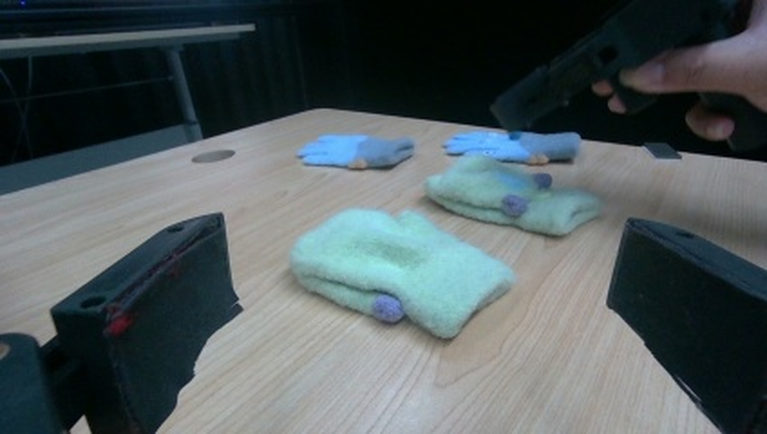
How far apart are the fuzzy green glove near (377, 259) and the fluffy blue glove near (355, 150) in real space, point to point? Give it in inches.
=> ~8.8 in.
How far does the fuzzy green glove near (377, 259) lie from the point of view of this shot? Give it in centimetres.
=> ~21.0 cm.
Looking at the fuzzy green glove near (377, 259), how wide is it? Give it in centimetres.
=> ~10.9 cm.
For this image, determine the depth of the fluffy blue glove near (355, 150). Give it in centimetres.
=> ~41.3 cm.
